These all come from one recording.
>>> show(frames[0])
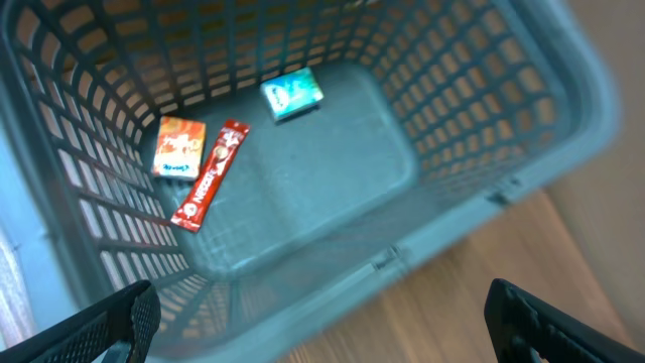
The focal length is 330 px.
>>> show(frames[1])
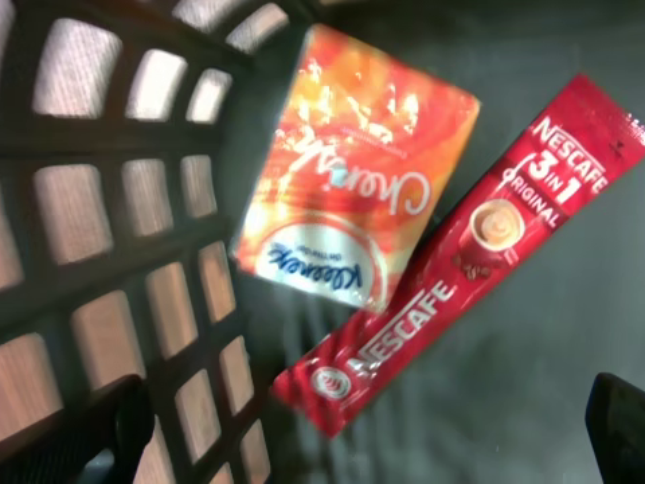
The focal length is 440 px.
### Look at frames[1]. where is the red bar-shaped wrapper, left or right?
Right

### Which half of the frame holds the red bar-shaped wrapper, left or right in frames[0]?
Left

